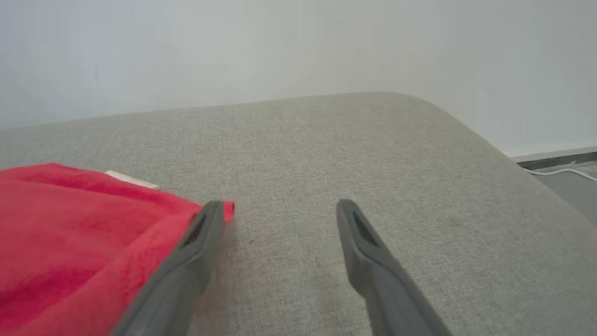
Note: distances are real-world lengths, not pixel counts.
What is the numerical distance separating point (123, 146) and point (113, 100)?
25.8 centimetres

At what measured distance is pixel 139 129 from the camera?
0.259m

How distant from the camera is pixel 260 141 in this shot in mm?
252

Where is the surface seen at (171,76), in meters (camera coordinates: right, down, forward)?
(-0.194, -0.139, 0.433)

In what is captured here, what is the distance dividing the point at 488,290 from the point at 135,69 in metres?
0.480

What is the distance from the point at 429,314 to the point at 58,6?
501 millimetres

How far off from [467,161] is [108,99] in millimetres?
484

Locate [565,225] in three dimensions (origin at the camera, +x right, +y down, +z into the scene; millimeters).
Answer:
(188, 40, 200)

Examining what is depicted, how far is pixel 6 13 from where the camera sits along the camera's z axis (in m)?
0.336

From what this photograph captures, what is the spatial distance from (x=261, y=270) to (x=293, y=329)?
1.33 inches

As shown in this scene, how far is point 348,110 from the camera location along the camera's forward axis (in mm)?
324

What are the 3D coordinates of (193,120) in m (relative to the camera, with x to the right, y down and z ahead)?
(-0.104, -0.046, 0.279)

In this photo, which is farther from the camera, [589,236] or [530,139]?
[530,139]

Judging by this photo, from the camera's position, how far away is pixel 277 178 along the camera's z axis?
8.28 inches

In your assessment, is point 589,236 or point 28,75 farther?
point 28,75

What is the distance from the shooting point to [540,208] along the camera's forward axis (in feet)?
0.697

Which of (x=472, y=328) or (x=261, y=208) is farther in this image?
(x=261, y=208)

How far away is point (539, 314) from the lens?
0.145 meters

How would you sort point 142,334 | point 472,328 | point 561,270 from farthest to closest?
1. point 561,270
2. point 472,328
3. point 142,334

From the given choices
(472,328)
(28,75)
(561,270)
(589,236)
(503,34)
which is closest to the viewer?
(472,328)

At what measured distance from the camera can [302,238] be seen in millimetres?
168

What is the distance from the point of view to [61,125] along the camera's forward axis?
0.261 meters
